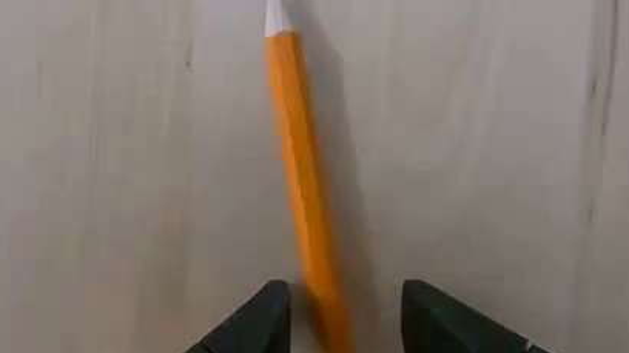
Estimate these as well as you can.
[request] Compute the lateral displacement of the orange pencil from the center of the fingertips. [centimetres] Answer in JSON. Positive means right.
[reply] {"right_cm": -1.6}
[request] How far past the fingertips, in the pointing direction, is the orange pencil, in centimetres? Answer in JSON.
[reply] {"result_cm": 1.3}
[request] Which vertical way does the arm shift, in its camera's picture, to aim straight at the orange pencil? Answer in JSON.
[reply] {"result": "up"}
